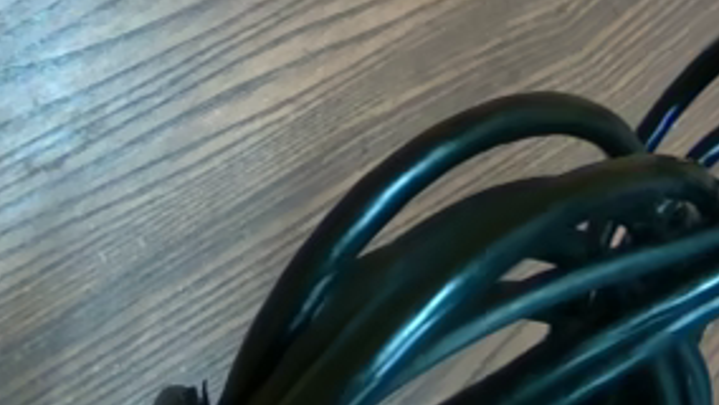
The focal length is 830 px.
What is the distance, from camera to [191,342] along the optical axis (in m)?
0.262

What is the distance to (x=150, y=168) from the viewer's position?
0.835 feet

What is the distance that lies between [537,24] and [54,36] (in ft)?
0.605

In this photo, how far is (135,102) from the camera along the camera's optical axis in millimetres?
252

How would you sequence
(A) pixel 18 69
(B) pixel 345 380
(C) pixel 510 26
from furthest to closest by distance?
(C) pixel 510 26 > (A) pixel 18 69 > (B) pixel 345 380

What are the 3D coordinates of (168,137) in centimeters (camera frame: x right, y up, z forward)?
(-6.1, 2.1, 25.7)

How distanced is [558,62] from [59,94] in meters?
0.192

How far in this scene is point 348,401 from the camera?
93mm

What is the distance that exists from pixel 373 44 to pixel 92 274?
4.95 inches

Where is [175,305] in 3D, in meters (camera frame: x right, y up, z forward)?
(-0.059, -0.033, 0.259)

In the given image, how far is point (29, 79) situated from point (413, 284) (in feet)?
0.586

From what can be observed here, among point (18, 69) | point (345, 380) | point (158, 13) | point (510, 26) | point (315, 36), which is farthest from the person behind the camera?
point (510, 26)

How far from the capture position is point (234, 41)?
0.878 ft

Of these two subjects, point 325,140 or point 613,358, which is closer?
point 613,358

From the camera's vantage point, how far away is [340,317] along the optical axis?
99 millimetres

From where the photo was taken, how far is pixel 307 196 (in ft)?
0.921

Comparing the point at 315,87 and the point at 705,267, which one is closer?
the point at 705,267

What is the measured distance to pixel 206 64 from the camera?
263mm

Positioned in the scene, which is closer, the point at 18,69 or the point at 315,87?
the point at 18,69

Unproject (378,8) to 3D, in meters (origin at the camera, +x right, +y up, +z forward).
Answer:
(0.006, 0.069, 0.293)

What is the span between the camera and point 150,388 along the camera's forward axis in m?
0.256

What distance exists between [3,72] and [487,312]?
0.184m
